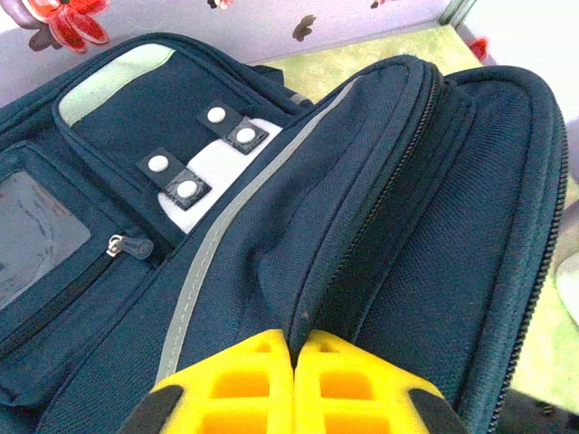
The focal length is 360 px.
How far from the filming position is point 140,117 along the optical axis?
1.063 feet

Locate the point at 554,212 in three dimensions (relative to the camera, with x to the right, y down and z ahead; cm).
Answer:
(7.2, -0.1, 9.6)

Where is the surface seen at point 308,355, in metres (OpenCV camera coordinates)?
(0.004, 0.029, 0.075)

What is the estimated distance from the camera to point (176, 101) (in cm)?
33.8

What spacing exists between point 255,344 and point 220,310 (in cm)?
4.2

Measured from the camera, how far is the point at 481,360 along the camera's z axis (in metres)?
0.08

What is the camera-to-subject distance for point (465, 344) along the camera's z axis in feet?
0.28

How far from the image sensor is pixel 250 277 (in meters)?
0.12

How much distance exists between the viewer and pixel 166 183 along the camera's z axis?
29.4cm

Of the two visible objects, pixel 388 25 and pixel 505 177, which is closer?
pixel 505 177

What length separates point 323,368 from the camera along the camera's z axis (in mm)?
70

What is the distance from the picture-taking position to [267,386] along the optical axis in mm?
70

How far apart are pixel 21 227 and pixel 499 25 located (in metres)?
0.72

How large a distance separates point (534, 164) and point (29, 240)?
33.2cm

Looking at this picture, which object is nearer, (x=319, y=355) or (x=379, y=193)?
(x=319, y=355)

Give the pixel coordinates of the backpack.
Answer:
(226,271)

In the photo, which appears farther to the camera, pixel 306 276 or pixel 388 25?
pixel 388 25

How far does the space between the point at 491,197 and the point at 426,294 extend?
3.5cm
